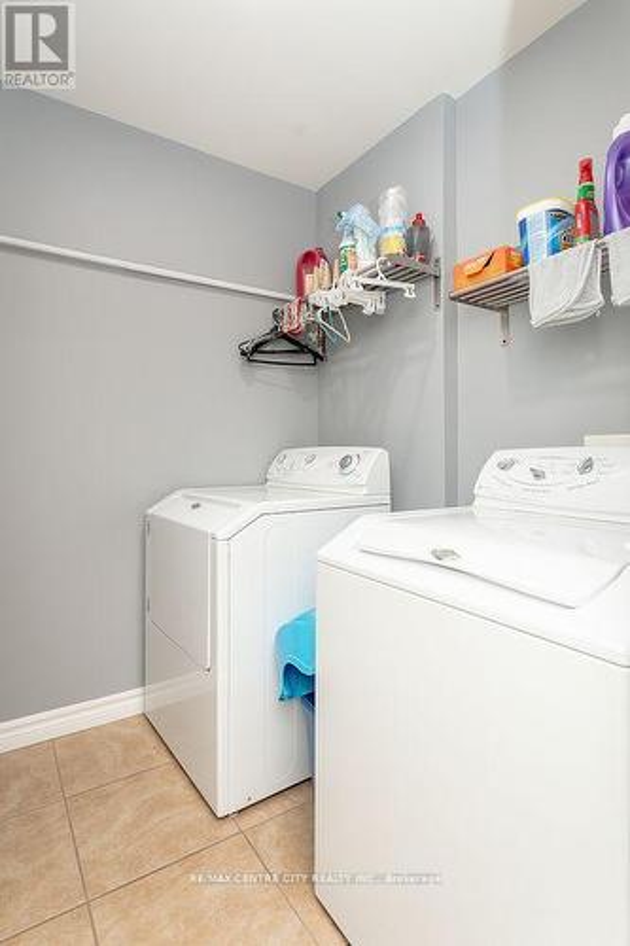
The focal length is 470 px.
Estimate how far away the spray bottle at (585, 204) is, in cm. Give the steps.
Endpoints: (585, 157), (587, 240)
Actual size ≈ 23.1 cm
Apparent size = √((587 - 585)² + (240 - 157)²) = 83 px
Distance from the camera = focal length × actual size / apparent size = 470 × 23.1 / 83 = 130.8 cm
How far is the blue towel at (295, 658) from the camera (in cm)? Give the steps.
Endpoints: (311, 609), (311, 707)
Actual size ≈ 30.1 cm
Apparent size = 707 - 609 = 98 px
Distance from the camera = focal length × actual size / apparent size = 470 × 30.1 / 98 = 144.4 cm
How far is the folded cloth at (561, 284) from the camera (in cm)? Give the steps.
Endpoints: (570, 248), (570, 323)
Actual size ≈ 20.5 cm
Apparent size = 323 - 248 = 75 px
Distance from the camera = focal length × actual size / apparent size = 470 × 20.5 / 75 = 128.5 cm
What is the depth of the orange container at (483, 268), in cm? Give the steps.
Endpoints: (452, 280), (521, 253)
Actual size ≈ 23.3 cm
Apparent size = √((521 - 452)² + (280 - 253)²) = 74 px
Distance from the camera = focal length × actual size / apparent size = 470 × 23.3 / 74 = 148.0 cm
